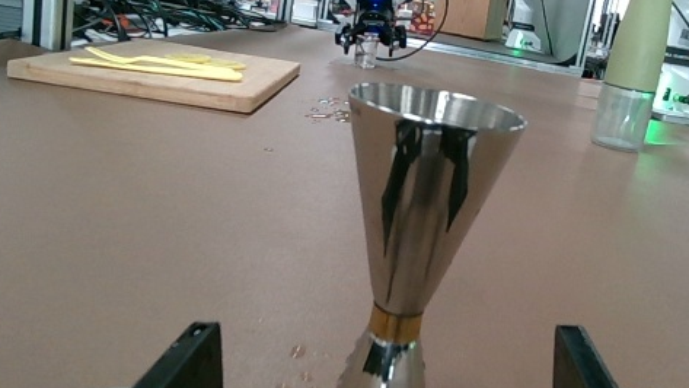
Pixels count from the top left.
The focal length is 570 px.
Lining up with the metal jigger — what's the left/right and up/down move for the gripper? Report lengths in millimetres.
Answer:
Right by 12 millimetres, up by 59 millimetres
